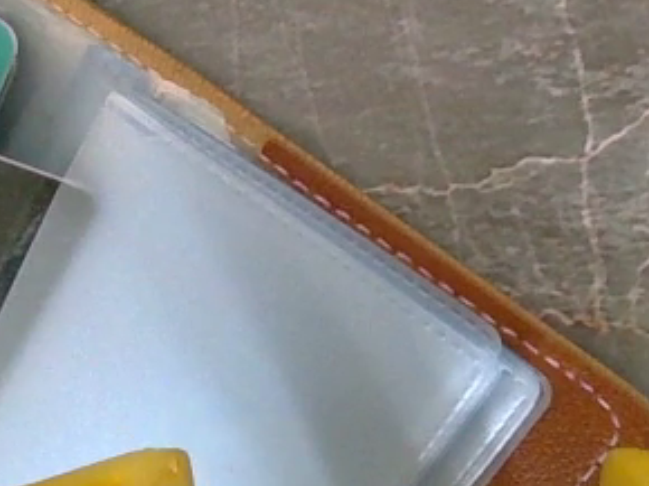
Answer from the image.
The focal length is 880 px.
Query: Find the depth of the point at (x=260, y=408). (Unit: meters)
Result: 0.113 meters
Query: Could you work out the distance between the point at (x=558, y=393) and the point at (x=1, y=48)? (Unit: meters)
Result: 0.080 meters
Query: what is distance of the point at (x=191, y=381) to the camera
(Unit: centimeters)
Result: 11.5 centimeters
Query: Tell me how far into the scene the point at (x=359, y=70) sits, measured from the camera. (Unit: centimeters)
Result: 10.4 centimeters
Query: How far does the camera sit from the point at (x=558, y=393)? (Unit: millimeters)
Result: 102 millimeters
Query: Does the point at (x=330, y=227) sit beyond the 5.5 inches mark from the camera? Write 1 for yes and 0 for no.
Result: 0
